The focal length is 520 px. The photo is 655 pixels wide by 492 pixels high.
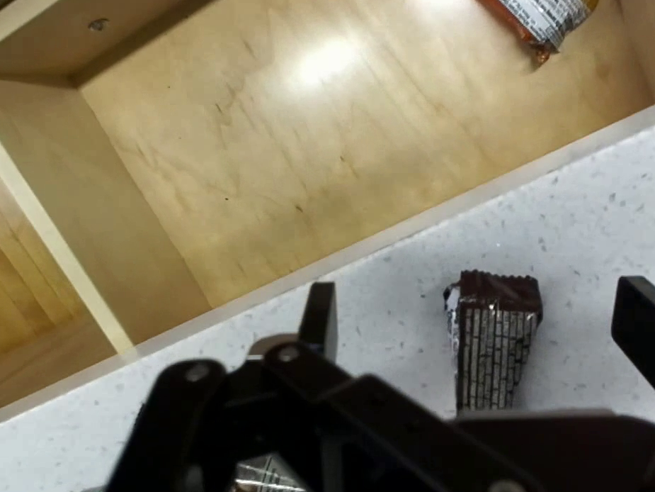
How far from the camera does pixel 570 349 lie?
0.20m

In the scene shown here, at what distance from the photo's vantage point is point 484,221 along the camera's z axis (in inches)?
7.63

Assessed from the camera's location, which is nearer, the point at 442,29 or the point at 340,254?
the point at 340,254

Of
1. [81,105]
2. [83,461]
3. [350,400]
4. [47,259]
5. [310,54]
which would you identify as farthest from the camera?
[47,259]

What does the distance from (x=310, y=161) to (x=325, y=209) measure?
3.5 cm

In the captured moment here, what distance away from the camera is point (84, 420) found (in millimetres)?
267

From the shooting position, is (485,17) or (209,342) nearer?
(209,342)

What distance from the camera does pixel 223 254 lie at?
0.40 m

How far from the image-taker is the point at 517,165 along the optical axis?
0.33m

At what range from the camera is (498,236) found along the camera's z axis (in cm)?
19.4

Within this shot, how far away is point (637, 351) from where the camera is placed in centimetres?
13.7

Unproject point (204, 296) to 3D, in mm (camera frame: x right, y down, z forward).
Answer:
(-94, 39, 412)

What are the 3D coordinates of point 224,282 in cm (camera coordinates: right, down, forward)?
(-7.8, 2.8, 40.5)

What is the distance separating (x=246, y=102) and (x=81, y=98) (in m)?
0.12

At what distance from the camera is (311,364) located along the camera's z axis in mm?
109

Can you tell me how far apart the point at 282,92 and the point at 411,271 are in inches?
7.68

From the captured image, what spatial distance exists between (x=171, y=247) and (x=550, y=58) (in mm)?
295

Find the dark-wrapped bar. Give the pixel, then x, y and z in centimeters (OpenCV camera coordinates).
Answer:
(496, 346), at (6.0, 3.6, 17.9)
